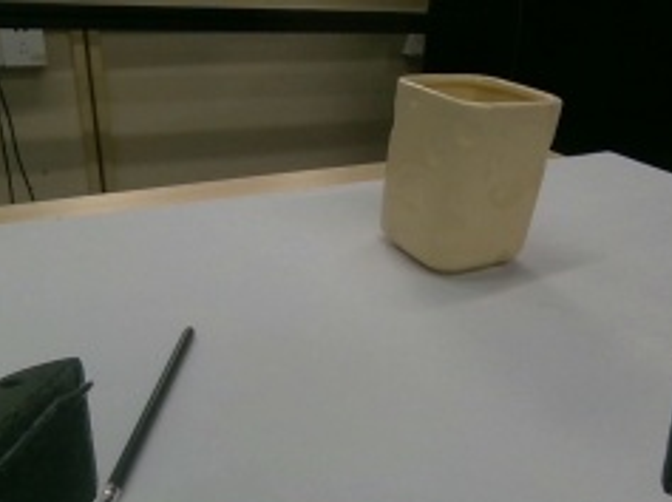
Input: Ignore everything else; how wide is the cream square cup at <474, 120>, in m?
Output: 0.098 m
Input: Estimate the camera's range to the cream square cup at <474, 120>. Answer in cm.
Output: 34.2 cm
